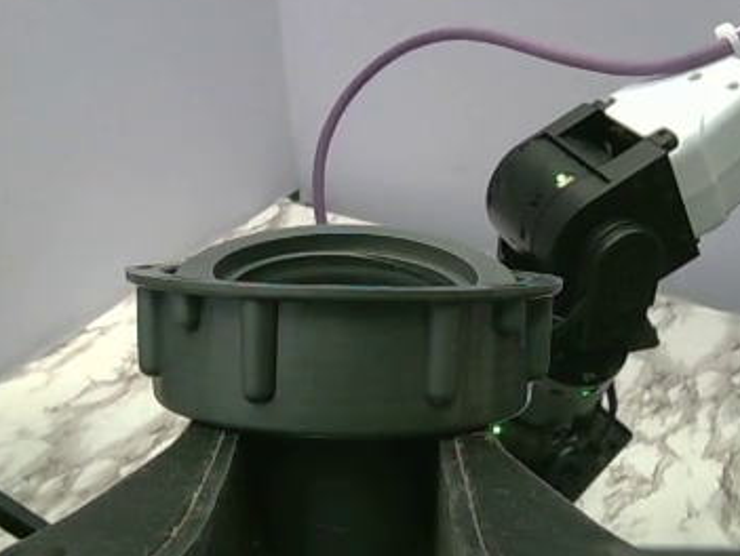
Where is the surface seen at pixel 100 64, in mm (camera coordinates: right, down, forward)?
(-278, -221, 862)

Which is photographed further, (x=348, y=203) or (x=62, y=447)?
(x=348, y=203)

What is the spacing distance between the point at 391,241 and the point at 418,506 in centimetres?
5.2

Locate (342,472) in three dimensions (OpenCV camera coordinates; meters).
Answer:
(-0.004, 0.028, 0.117)

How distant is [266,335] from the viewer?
0.351 ft

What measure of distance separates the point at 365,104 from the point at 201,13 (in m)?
0.231

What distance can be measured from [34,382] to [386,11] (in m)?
0.571

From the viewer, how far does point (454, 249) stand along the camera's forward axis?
5.92 inches

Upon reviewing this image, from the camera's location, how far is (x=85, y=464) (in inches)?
28.67

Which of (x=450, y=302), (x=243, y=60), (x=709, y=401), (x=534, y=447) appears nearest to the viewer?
(x=450, y=302)

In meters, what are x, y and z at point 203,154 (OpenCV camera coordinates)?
(-0.204, -0.151, 1.022)

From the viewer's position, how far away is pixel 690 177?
0.336 metres

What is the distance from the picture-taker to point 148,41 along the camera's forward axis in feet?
2.977

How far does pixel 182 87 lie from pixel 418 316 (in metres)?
0.914

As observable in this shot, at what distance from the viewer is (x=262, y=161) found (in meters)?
1.118

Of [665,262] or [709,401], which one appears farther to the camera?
[709,401]

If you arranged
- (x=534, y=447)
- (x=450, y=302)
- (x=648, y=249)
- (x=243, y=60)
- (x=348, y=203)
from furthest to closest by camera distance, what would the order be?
(x=348, y=203)
(x=243, y=60)
(x=534, y=447)
(x=648, y=249)
(x=450, y=302)

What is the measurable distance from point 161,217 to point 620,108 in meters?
0.724

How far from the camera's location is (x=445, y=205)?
1.071m

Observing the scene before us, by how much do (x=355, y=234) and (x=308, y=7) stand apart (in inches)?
37.32

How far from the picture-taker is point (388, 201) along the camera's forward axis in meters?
1.123

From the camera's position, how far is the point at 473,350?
113 mm

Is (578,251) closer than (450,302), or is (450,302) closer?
(450,302)
